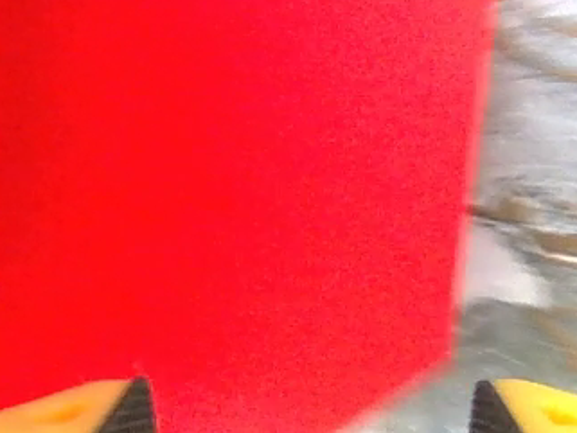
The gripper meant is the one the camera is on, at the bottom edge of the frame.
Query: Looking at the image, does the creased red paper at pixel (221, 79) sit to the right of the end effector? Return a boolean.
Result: false
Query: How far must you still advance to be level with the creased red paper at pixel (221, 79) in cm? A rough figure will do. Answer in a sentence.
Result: I'd say 4cm.
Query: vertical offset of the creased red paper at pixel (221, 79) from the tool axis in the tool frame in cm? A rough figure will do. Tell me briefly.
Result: 3cm up relative to the gripper axis.
